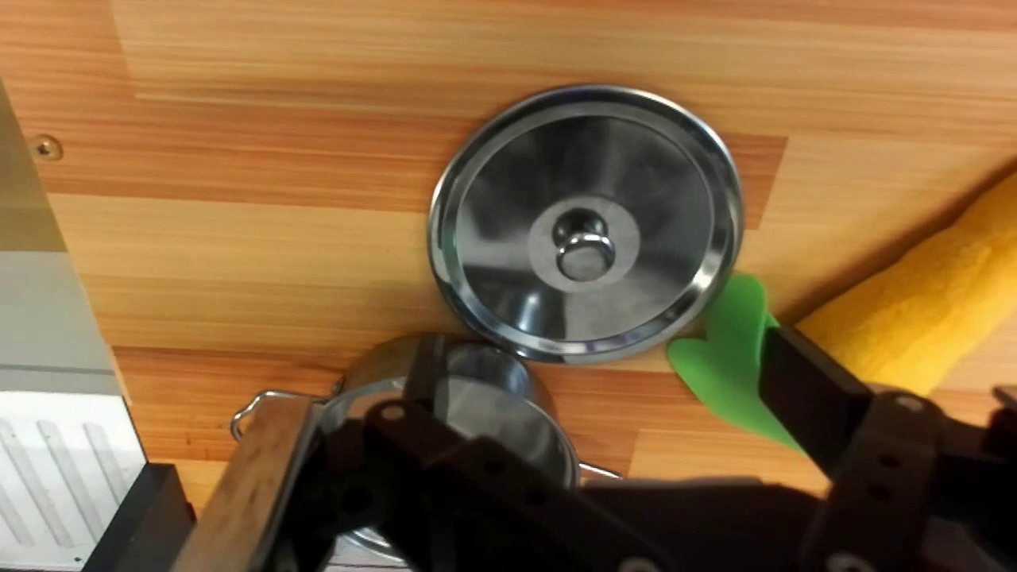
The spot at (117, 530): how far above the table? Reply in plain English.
Its height is 3.0 cm.
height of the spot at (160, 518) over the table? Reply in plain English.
It's 1.6 cm up.
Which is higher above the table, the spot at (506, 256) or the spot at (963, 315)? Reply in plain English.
The spot at (963, 315) is higher.
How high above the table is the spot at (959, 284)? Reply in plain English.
Its height is 2.6 cm.
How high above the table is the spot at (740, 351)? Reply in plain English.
It's 1.9 cm up.
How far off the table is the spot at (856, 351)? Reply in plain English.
It's 2.9 cm up.
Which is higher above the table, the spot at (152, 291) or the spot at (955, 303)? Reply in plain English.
The spot at (955, 303) is higher.
